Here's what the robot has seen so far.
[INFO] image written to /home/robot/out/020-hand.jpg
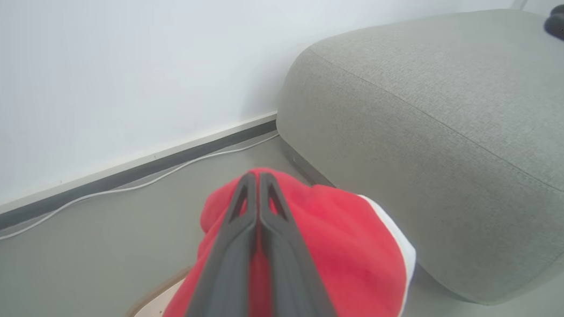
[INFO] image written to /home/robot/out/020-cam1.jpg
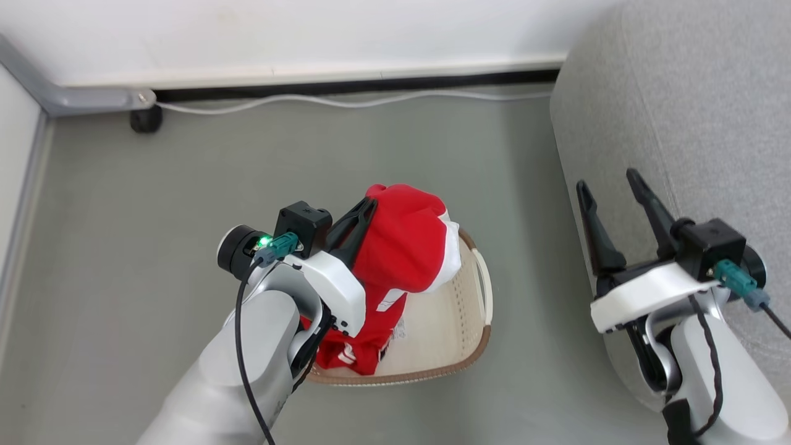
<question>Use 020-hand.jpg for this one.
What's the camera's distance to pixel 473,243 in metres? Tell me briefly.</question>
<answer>Close to 0.374 m.</answer>
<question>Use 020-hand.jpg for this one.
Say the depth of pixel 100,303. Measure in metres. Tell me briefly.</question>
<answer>Approximately 0.446 m.</answer>
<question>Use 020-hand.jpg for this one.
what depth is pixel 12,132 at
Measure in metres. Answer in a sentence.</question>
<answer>The camera is 0.436 m from pixel 12,132.</answer>
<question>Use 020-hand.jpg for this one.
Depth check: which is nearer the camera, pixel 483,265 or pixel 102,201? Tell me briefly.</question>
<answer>Pixel 483,265.</answer>
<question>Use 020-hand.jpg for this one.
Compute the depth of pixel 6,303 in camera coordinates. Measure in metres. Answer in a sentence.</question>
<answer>That's 0.417 m.</answer>
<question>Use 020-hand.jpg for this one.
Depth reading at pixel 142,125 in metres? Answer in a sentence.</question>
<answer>It's roughly 0.596 m from the lens.</answer>
